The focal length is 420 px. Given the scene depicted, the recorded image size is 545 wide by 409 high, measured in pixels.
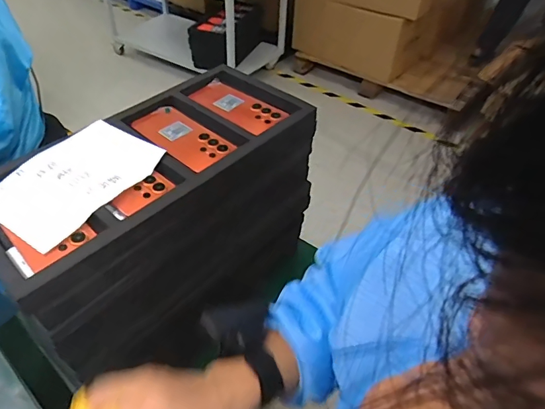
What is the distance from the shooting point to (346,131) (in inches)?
89.19

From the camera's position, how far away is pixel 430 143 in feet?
7.239

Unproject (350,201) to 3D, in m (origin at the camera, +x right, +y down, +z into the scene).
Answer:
(0.327, -0.013, 1.805)

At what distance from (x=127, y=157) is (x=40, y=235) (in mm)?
151

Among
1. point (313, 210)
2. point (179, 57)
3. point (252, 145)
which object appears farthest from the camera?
point (179, 57)

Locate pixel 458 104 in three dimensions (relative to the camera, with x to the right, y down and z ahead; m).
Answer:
(0.979, -0.532, 2.321)

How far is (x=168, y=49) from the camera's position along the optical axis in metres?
2.690

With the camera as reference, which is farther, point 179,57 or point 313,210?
point 179,57

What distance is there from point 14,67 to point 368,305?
2.487ft

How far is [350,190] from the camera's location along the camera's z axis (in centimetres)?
187.4

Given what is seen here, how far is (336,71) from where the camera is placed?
2.745 m

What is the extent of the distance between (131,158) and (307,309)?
0.307 meters

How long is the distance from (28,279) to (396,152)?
6.448 feet

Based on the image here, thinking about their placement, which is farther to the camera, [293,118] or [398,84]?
[398,84]

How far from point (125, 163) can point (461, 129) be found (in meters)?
2.178

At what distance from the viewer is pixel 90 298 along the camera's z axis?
0.485 meters

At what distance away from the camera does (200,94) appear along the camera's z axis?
0.690 metres

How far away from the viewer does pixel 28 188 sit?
514mm

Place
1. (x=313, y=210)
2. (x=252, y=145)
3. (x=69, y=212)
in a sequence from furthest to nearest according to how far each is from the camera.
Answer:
(x=313, y=210) > (x=252, y=145) > (x=69, y=212)

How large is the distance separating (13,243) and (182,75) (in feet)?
8.292

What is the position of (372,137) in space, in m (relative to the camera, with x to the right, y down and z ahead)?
(0.515, -0.347, 2.227)

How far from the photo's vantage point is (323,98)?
2601 mm

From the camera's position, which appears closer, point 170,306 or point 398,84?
point 170,306
